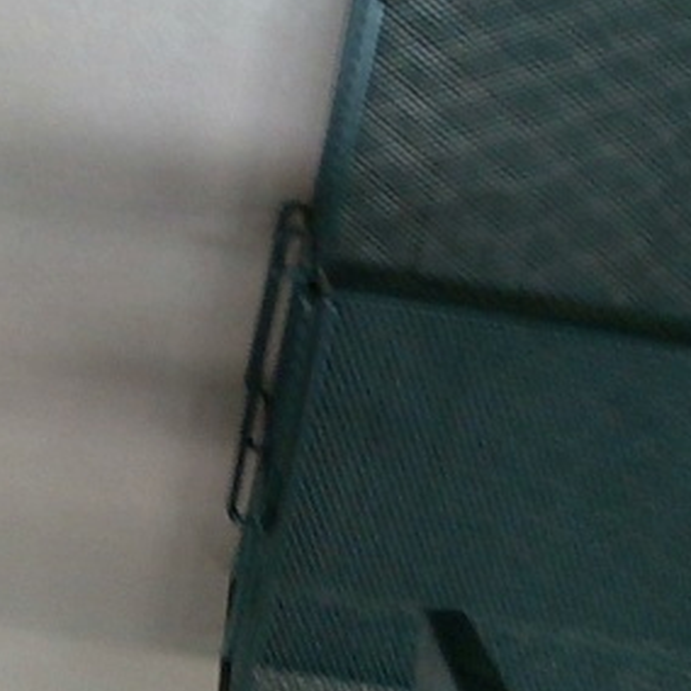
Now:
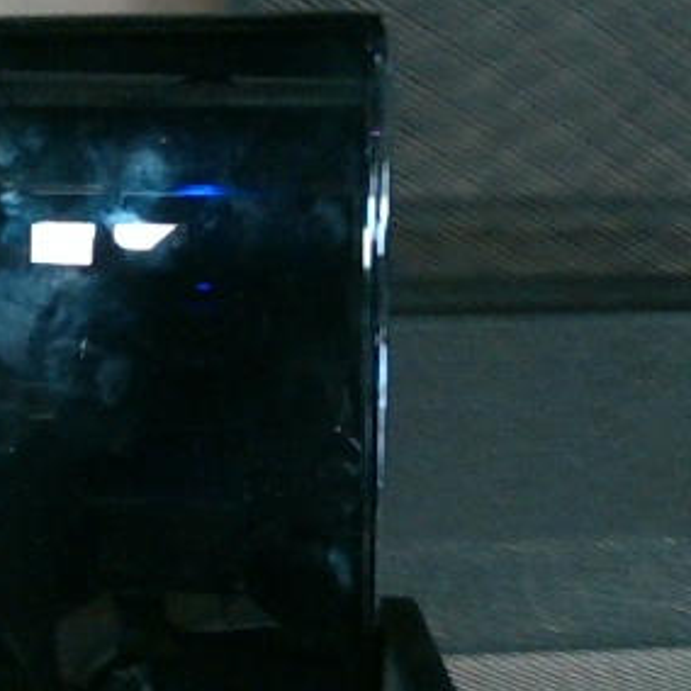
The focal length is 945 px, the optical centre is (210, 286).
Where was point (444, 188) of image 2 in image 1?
[493, 275]
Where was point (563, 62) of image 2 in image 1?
[607, 185]
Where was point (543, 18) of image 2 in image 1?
[595, 146]
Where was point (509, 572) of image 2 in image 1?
[504, 647]
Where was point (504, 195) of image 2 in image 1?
[544, 291]
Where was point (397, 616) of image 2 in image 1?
on the gripper
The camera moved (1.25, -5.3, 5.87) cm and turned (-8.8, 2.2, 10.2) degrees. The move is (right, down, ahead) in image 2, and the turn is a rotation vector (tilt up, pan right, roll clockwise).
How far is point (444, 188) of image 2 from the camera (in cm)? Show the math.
Match in image 1: (493, 275)
Lens distortion: small
Corrected for the turn = (493, 275) rotated by (8.8, -2.2, -10.2) degrees = (439, 83)
Disparity in y = 83 - 188 = -105 px
Pixels from centre = 83 - 286 = -203 px
Depth = (focal length * move down - pixels from centre * move ahead) / disparity = (945 * (-5.3) - (-203) * 5.87) / (-105) = (-5008.5 - (-1191.61)) / (-105) = -3816.89 / (-105) = 36.4 cm
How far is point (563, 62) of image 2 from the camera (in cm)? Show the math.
Match in image 1: (607, 185)
Lens distortion: small
Corrected for the turn = (607, 185) rotated by (8.8, -2.2, -10.2) degrees = (540, -30)
Disparity in y = -30 - 62 = -92 px
Pixels from centre = -30 - 286 = -316 px
Depth = (focal length * move down - pixels from centre * move ahead) / disparity = (945 * (-5.3) - (-316) * 5.87) / (-92) = (-5008.5 - (-1854.92)) / (-92) = -3153.58 / (-92) = 34.3 cm
